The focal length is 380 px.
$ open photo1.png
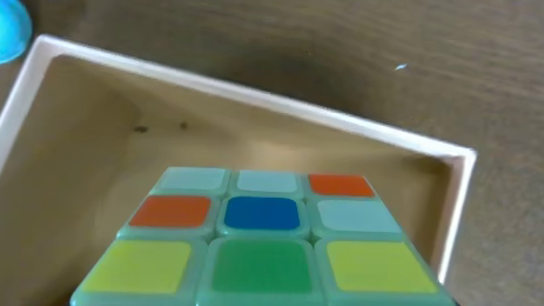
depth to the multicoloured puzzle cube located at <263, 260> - 0.07 metres
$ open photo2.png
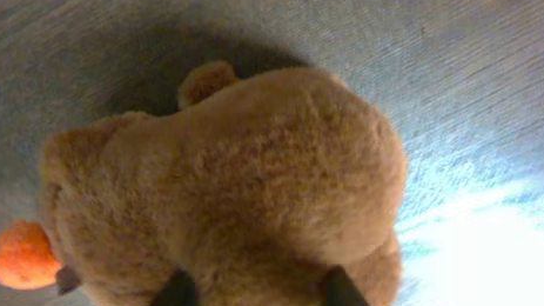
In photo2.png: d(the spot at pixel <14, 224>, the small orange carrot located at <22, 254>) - 0.05 metres
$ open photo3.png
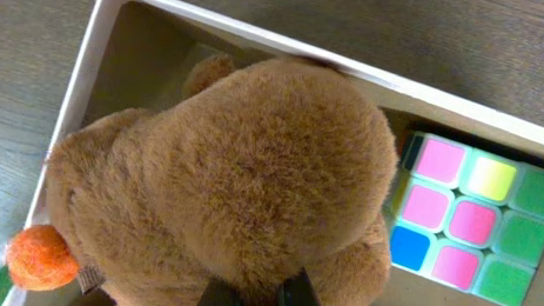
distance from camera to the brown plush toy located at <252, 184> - 0.08 metres
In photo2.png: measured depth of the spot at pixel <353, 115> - 0.09 metres
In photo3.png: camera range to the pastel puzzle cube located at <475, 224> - 0.16 metres
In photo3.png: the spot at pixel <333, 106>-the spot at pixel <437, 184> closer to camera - the spot at pixel <333, 106>
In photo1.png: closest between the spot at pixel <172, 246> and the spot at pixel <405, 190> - the spot at pixel <172, 246>
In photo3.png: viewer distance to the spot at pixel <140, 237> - 0.09 metres
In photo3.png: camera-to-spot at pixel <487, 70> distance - 0.21 metres
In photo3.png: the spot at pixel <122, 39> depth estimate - 0.14 metres
